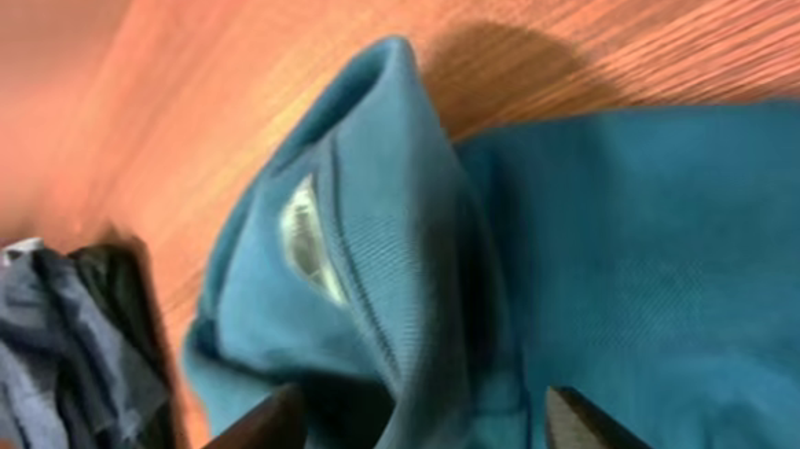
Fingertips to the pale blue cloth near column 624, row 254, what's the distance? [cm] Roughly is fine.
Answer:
Around 9 centimeters, I'd say.
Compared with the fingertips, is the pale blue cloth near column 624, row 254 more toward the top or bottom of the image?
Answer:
The pale blue cloth near column 624, row 254 is nearer the top of the image than the fingertips.
